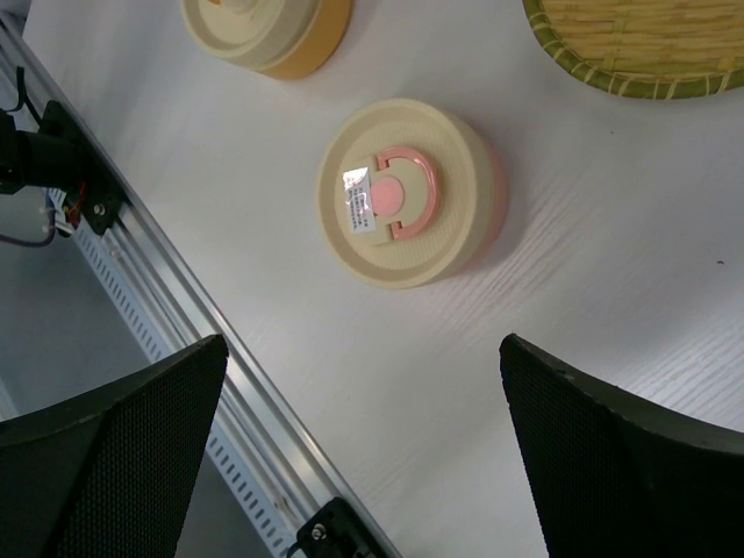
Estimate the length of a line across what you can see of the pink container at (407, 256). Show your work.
True span ≈ 11.4 cm
Edges: (344, 262), (470, 127)
Apparent span = √((470 - 344)² + (262 - 127)²) = 185 px
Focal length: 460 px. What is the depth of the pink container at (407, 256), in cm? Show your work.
Distance = focal length × true span / apparent span = 460 × 11.4 / 185 = 28.3 cm
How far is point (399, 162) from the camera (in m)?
0.271
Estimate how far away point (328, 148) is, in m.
0.297
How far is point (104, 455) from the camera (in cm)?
8.1
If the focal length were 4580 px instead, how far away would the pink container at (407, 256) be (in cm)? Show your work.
Distance = focal length × true span / apparent span = 4580 × 11.4 / 185 = 282.2 cm
